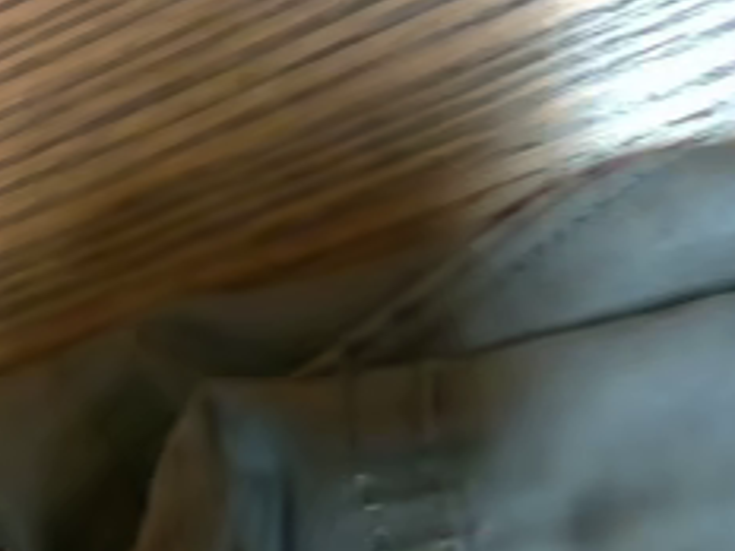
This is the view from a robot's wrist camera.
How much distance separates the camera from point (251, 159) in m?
0.141
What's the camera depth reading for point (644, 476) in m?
0.140
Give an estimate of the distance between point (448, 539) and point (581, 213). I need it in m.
0.047
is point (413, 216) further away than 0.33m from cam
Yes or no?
No.
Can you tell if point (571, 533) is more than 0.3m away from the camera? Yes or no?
No.
